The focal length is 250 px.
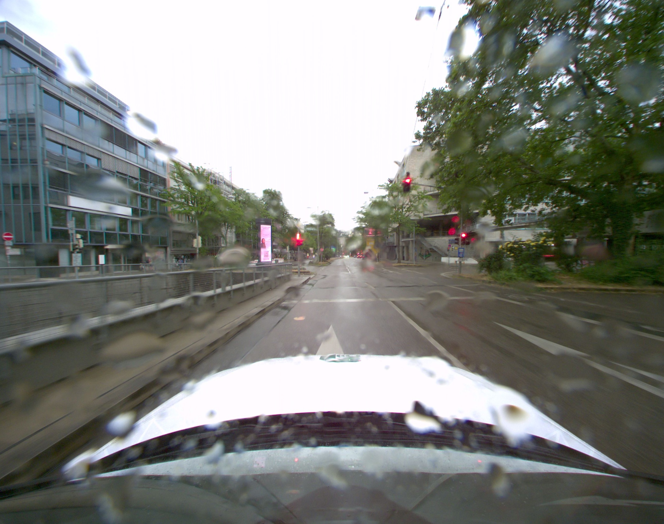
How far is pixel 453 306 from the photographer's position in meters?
7.32

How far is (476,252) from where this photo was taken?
1663 inches

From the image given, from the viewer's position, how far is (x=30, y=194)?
19.5 metres

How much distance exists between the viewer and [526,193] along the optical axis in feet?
66.1

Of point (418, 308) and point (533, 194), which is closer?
point (418, 308)

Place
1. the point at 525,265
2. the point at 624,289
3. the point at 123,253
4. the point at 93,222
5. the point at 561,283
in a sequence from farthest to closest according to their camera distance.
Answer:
1. the point at 123,253
2. the point at 93,222
3. the point at 525,265
4. the point at 561,283
5. the point at 624,289

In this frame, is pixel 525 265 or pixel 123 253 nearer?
pixel 525 265

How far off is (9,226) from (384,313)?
2736cm

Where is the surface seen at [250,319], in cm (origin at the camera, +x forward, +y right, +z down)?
(606, -210, 142)

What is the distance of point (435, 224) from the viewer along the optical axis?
201 ft

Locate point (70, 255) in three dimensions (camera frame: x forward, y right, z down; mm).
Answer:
(22263, -23867, -478)

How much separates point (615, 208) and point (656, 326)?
11818mm

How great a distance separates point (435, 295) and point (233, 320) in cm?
724

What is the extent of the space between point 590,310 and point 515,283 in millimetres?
5179

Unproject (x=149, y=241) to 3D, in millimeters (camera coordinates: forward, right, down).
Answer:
(30893, -23279, -2295)

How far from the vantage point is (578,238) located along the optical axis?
75.6 ft

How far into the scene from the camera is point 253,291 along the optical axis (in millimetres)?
9332

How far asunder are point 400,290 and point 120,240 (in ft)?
100

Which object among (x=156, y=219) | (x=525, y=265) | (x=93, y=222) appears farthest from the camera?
(x=156, y=219)

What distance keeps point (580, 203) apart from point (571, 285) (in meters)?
7.69

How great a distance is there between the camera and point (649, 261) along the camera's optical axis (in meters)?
10.2

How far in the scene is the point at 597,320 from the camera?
5502 millimetres
